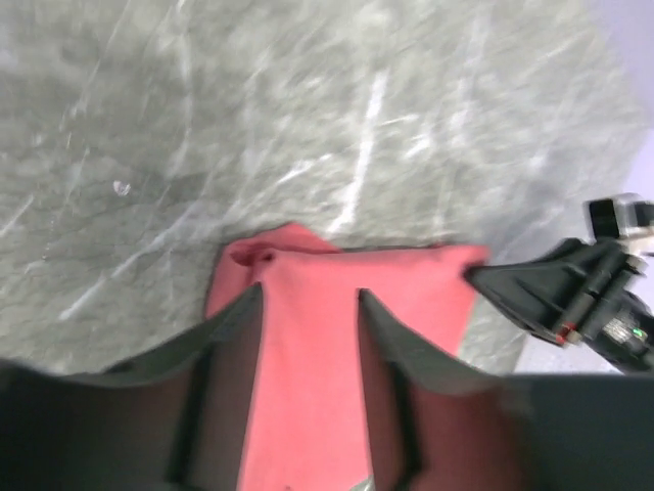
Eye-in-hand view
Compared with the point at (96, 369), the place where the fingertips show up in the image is higher.
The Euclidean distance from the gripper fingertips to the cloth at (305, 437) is 7.2 inches.
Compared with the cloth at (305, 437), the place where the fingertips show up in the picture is higher.
